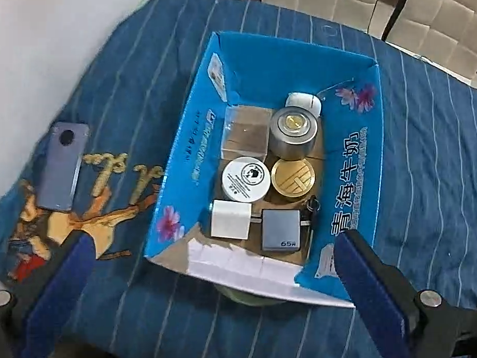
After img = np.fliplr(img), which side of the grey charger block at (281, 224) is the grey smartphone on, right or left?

right

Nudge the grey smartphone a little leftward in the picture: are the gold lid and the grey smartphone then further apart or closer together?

further apart

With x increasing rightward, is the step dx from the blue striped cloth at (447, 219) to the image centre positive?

no

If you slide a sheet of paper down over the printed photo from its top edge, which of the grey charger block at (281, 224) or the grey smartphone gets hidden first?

the grey smartphone

